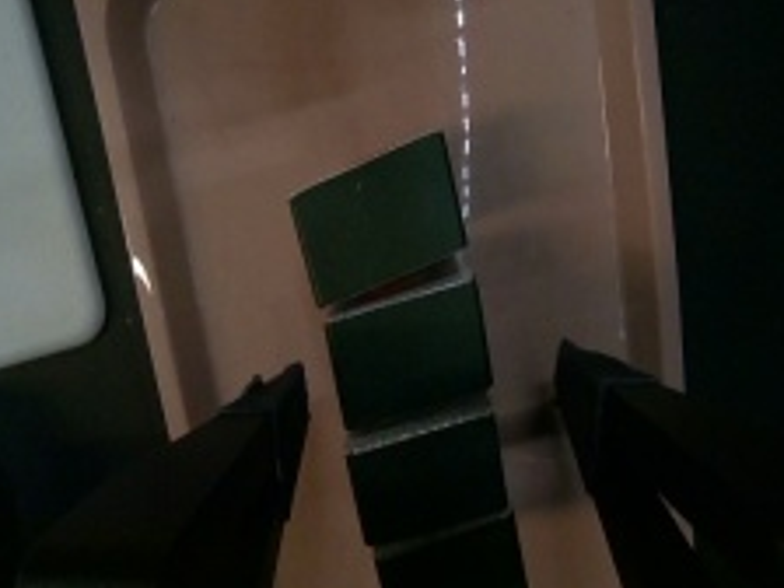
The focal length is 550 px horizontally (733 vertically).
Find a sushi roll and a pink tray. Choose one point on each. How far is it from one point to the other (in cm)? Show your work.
Sushi roll: pixel (411, 379), depth ~ 13.6 cm
Pink tray: pixel (194, 117), depth ~ 15.9 cm
Offset in the image plane ~ 8.4 cm
Depth offset = 15.9 - 13.6 = 2.3 cm
Straight-line distance = sqrt(offset in the image plane**2 + depth offset**2) = sqrt(8.4**2 + 2.3**2) = 8.7 cm
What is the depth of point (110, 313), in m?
0.169
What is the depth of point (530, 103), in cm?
16.2
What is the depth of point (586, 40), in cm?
15.9
